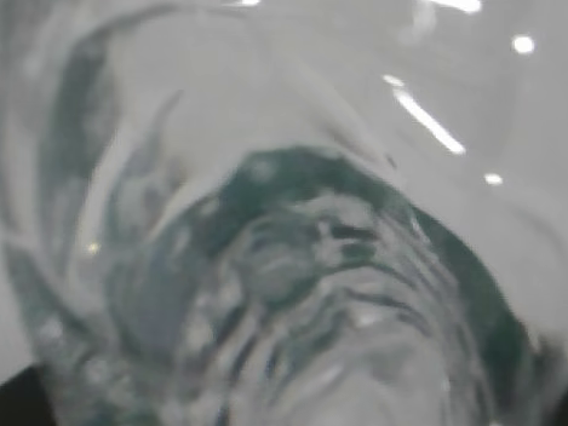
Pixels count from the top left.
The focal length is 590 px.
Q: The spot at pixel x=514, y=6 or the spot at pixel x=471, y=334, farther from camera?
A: spot at pixel x=514, y=6
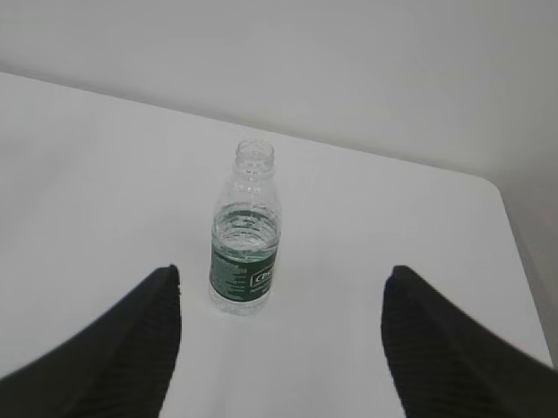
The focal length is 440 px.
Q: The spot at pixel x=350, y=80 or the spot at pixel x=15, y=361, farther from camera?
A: spot at pixel x=350, y=80
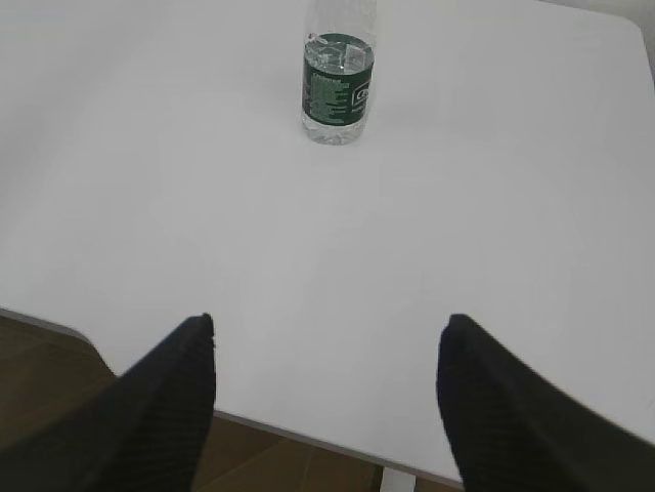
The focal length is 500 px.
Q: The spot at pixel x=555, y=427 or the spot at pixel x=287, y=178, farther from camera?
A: spot at pixel x=287, y=178
